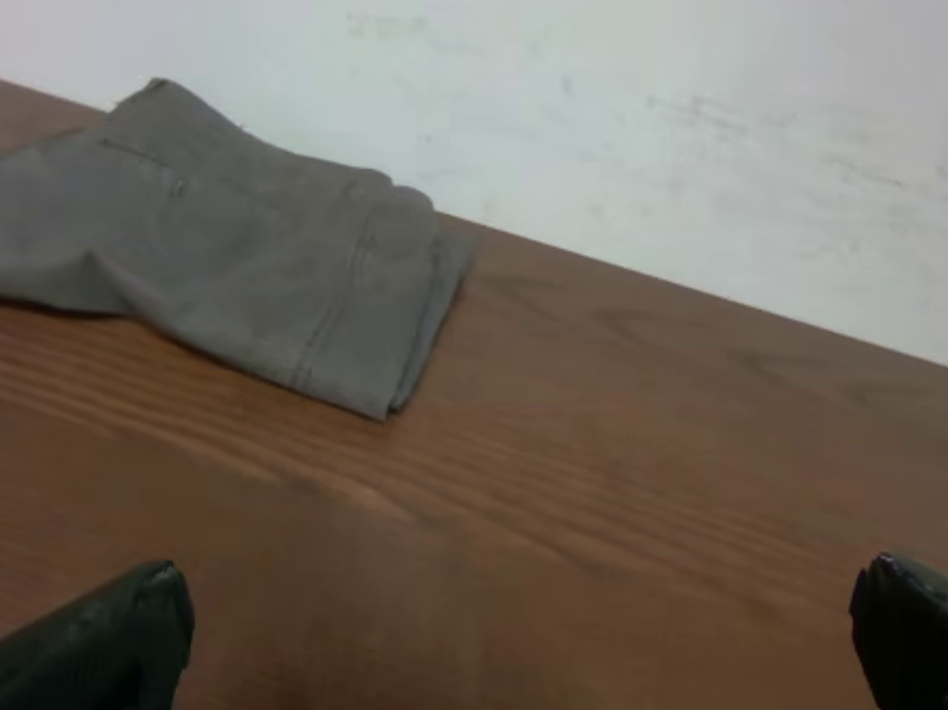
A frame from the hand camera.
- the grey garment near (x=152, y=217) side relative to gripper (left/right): left
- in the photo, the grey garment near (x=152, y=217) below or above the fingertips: above
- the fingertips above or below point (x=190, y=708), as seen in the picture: above
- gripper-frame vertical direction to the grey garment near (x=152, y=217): down
